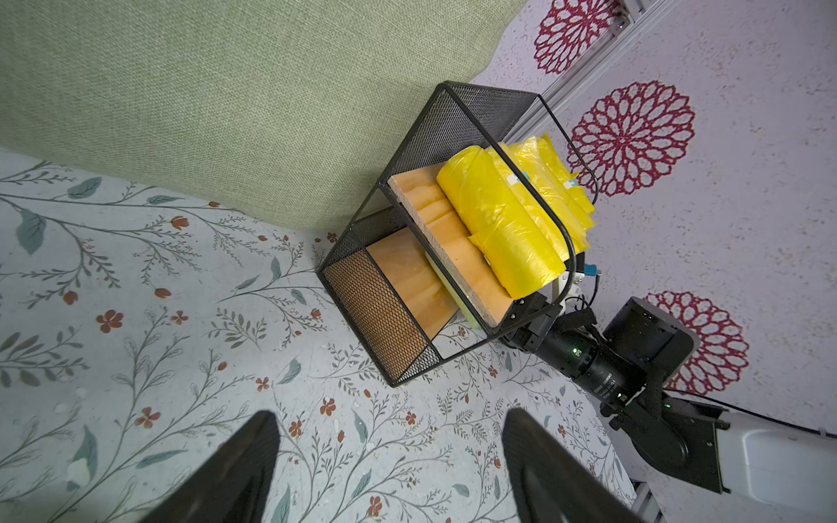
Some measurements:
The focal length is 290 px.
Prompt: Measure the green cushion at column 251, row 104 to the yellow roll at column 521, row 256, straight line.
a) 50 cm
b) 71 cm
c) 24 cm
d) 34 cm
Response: c) 24 cm

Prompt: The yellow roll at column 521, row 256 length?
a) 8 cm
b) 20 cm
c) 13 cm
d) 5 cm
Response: c) 13 cm

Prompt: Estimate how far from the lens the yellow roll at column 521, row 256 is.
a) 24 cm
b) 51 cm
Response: a) 24 cm

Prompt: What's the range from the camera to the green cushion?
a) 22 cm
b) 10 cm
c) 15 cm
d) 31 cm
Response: a) 22 cm

